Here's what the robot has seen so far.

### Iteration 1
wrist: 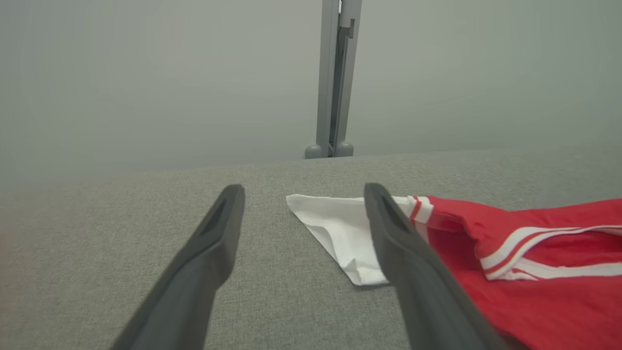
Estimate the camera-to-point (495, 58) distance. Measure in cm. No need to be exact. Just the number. 63
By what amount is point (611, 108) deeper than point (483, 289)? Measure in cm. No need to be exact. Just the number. 53
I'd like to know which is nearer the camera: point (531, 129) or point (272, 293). point (272, 293)

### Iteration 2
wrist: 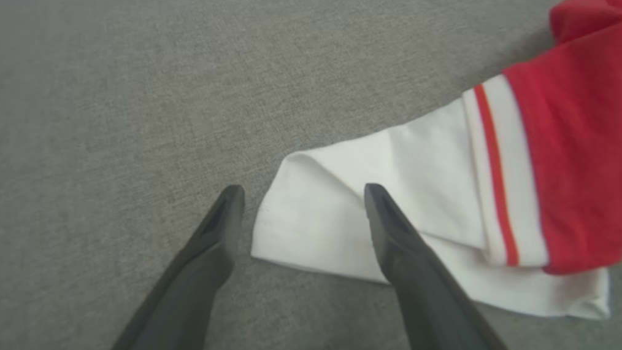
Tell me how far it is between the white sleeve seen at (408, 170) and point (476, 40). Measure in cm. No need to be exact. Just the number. 11

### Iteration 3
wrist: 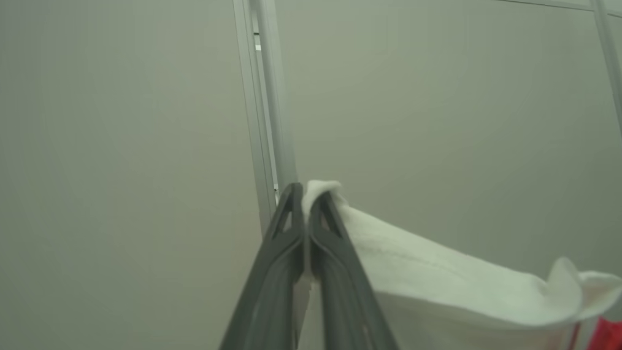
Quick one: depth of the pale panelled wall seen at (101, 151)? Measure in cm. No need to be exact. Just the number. 43
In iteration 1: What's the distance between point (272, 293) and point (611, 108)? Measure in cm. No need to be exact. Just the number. 98
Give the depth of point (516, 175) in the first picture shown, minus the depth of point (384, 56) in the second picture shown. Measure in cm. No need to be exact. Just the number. 21
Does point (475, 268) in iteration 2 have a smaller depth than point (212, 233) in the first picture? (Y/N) N.
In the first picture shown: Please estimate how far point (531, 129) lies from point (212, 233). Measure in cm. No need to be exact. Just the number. 89
